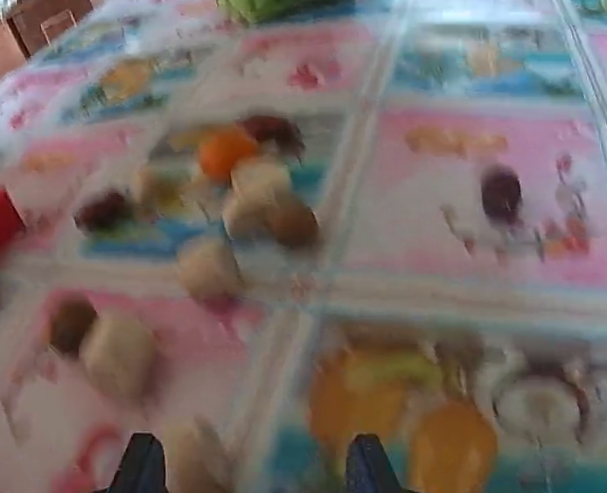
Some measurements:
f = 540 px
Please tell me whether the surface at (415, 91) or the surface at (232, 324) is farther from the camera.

the surface at (415, 91)

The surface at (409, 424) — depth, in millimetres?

about 165 mm

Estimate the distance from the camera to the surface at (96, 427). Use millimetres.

about 186 mm

